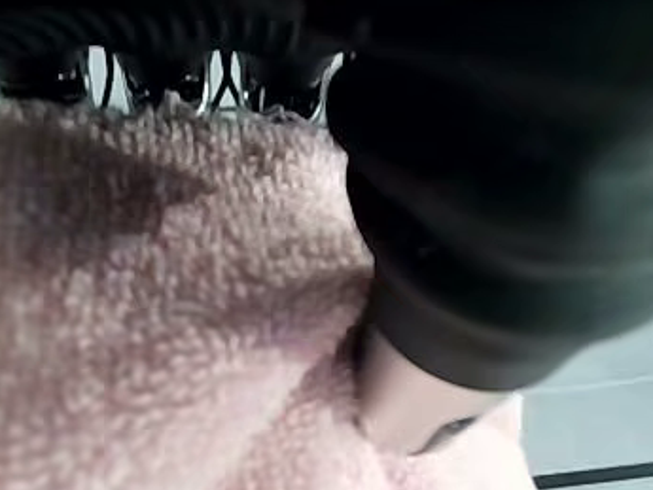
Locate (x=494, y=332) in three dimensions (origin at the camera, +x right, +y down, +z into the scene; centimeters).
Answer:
(2.0, 1.1, 7.4)

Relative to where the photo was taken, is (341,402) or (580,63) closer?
(580,63)

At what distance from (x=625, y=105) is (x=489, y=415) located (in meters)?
0.079

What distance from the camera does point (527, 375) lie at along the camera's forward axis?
8.5 cm

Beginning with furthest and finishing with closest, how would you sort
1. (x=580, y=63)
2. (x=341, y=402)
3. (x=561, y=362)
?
(x=341, y=402)
(x=561, y=362)
(x=580, y=63)

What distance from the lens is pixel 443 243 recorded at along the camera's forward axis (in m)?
0.068

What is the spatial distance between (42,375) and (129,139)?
49 mm

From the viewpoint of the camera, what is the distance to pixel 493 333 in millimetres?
74

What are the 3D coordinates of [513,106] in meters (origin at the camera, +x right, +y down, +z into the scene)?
(0.016, -0.012, 0.056)

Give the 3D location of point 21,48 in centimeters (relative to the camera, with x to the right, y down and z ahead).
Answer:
(-4.8, -3.1, 9.1)

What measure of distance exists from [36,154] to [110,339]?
0.130 feet

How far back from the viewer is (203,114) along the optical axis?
11.5 cm

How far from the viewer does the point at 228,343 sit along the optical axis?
94 mm

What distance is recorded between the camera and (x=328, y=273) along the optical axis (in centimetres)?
10.9

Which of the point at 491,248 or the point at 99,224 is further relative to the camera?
the point at 99,224

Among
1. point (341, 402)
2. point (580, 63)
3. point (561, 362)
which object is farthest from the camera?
point (341, 402)

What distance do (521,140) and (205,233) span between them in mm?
59

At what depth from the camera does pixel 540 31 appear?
50 millimetres

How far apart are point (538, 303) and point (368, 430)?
50 mm

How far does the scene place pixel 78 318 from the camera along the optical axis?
3.51 inches

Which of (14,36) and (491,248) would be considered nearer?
(491,248)

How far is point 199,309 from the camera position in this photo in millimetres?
95

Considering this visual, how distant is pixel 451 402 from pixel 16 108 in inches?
3.78
